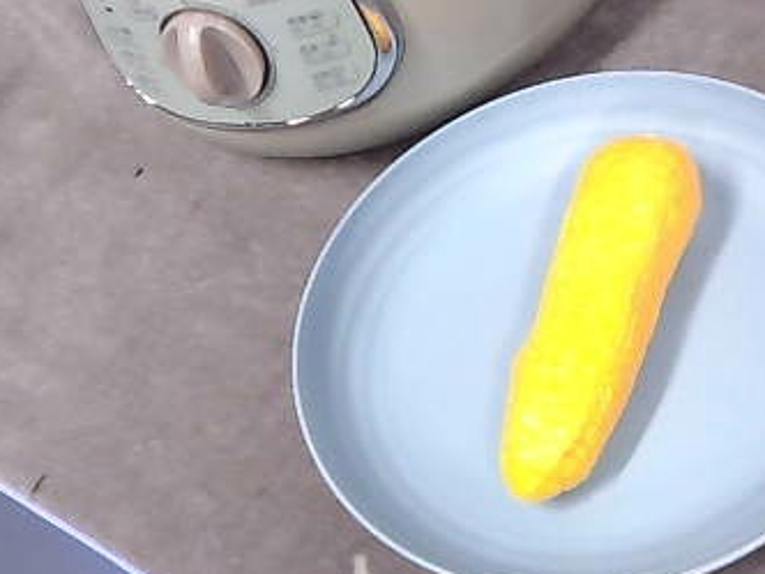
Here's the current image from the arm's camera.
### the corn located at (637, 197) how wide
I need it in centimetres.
3.6

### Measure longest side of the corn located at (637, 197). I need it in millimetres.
127

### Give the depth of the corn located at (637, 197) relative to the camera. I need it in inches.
13.1

